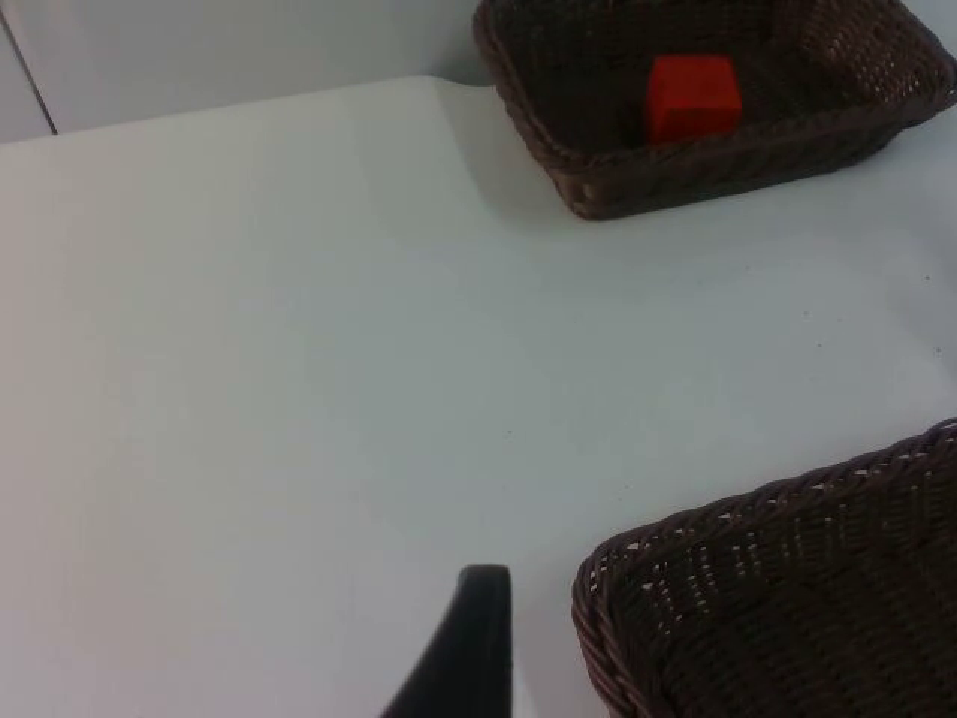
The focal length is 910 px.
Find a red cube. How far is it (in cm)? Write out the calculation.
Pixel: (693, 97)
Edges: (646, 100), (740, 100)
Span in the image = 740 - 646 = 94 px
Real span: about 5.9 cm
Distance from the camera = focal length * real span / span in the image = 910 * 5.9 / 94 = 57.1 cm
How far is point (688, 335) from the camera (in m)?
0.55
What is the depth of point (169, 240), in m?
0.60
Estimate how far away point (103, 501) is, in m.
0.48
